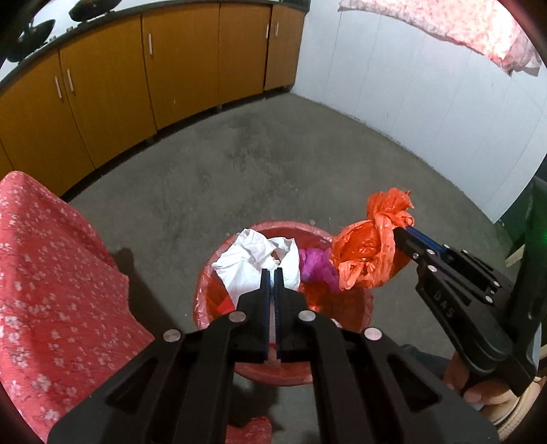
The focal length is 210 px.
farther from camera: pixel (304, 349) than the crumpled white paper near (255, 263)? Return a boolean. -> False
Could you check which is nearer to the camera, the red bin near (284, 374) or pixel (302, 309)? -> Pixel (302, 309)
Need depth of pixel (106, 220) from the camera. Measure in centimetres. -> 65.3 centimetres
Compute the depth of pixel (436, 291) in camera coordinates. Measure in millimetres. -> 89 millimetres
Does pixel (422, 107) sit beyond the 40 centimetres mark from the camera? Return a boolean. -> True
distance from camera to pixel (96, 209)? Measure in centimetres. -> 67.5 centimetres
